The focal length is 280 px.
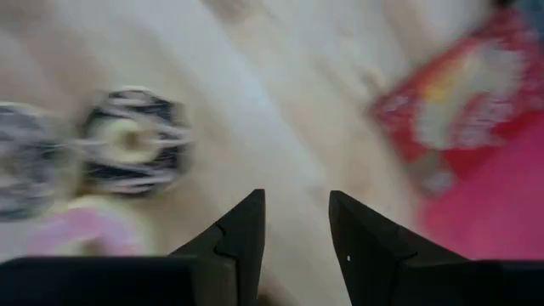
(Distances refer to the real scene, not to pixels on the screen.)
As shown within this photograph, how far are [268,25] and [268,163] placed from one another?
0.115 metres

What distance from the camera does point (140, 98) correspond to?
7.40 inches

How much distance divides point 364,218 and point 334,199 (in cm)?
1.9

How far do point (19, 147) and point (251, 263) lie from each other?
193mm

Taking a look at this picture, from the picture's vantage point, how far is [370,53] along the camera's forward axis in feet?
0.802

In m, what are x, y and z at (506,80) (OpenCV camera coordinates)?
(0.214, -0.068, 0.251)

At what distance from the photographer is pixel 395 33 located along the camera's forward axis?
24.7 cm

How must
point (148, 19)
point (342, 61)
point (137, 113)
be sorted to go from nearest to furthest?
point (137, 113), point (148, 19), point (342, 61)

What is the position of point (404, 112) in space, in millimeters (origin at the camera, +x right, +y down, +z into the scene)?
(115, -37, 242)

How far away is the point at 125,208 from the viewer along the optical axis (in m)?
0.219

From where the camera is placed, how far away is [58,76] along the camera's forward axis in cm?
20.5

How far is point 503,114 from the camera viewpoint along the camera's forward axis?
25.5 centimetres

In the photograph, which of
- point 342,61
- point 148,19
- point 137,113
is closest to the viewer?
point 137,113

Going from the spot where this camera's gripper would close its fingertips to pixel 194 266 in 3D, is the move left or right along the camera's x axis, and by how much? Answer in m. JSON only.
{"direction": "left", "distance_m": 0.021}

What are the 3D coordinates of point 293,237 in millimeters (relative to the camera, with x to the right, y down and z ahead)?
(19, 74, 248)

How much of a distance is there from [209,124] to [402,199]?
0.629 ft

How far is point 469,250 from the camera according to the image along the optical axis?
278 millimetres

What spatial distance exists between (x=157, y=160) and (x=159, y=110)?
0.035m

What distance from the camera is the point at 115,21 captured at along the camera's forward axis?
8.19 inches

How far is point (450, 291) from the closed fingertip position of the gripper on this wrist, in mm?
68

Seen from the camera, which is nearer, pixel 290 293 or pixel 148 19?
pixel 148 19

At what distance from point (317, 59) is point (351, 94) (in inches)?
1.71

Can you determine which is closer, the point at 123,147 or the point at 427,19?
the point at 123,147

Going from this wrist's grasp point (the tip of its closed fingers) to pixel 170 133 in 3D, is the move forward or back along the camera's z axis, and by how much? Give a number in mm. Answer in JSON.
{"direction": "forward", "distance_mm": 84}

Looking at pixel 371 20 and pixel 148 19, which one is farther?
pixel 371 20

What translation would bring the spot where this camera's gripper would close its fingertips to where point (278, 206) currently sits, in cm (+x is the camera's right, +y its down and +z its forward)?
(-0.6, 2.7, 13.4)

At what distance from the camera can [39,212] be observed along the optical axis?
7.39 inches
